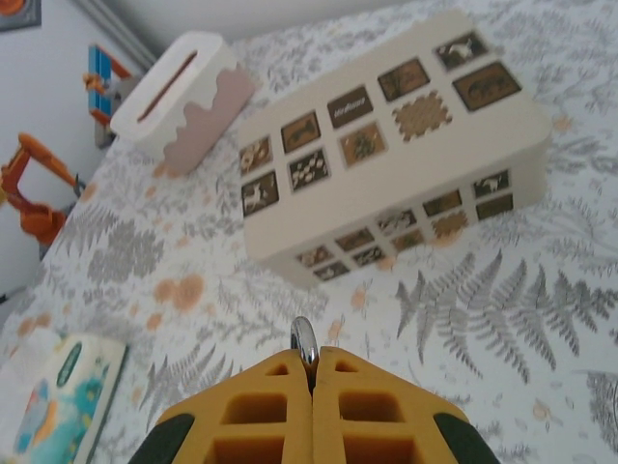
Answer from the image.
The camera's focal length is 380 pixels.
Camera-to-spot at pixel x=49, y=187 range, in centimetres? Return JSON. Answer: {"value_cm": 71.2}
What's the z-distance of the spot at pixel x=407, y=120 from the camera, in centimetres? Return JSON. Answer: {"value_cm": 30.6}
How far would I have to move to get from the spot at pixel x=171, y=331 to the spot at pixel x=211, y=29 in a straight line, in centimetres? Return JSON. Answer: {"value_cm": 60.2}
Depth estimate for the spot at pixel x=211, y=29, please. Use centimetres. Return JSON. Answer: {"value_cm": 74.8}
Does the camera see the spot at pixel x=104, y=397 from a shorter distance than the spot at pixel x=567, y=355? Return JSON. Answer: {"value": false}
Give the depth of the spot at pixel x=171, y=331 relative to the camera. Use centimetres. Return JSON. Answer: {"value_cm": 43.6}
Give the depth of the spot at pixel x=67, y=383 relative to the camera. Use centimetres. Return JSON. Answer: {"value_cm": 39.3}
